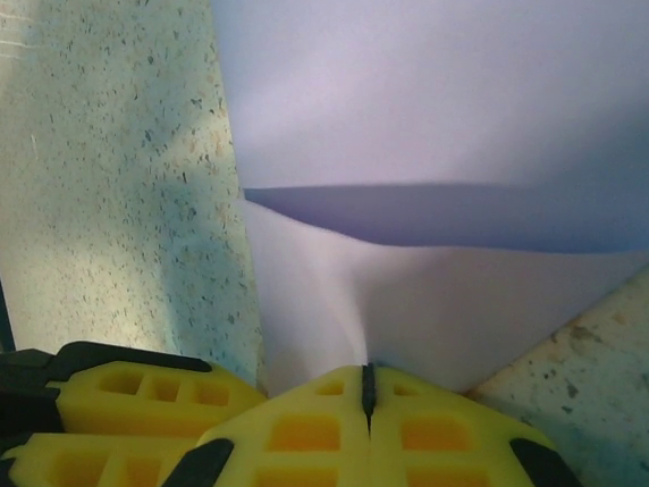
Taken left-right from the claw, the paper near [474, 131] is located 1.6 cm right.
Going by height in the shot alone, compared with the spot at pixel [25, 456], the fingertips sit higher.
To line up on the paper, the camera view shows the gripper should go up.
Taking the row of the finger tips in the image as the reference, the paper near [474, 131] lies above it.
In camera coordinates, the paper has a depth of 7.1 cm.
